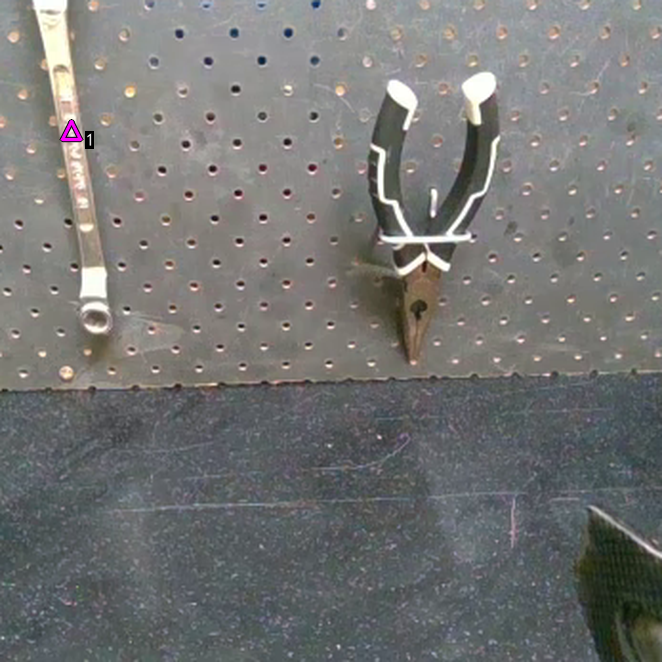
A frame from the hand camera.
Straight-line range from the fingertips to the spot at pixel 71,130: 0.250 metres.
